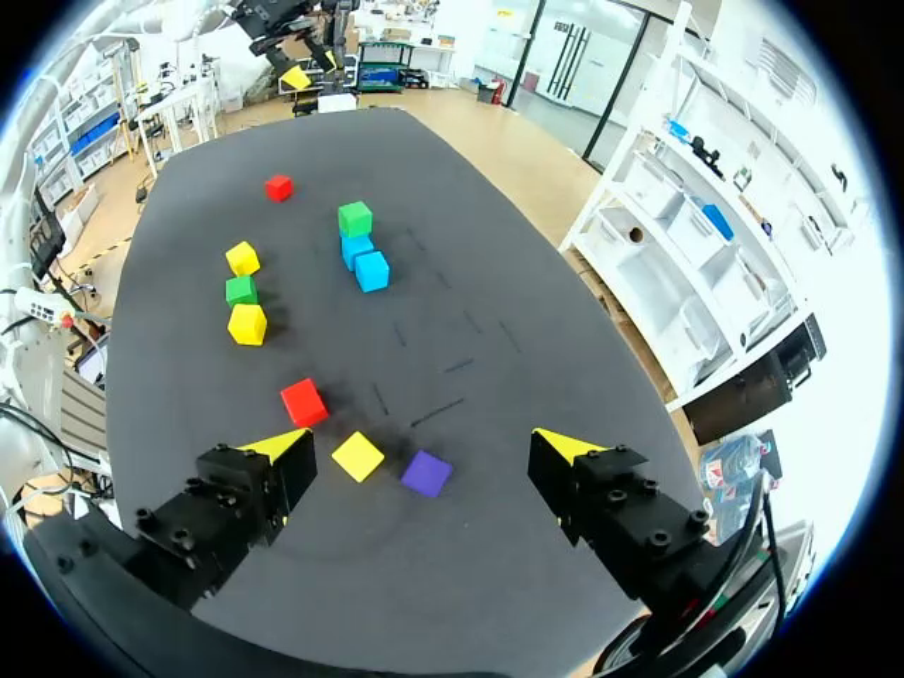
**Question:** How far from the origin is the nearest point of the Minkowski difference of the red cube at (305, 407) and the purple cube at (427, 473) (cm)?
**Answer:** Around 7.9 cm

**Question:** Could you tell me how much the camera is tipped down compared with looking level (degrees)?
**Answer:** Around 57°

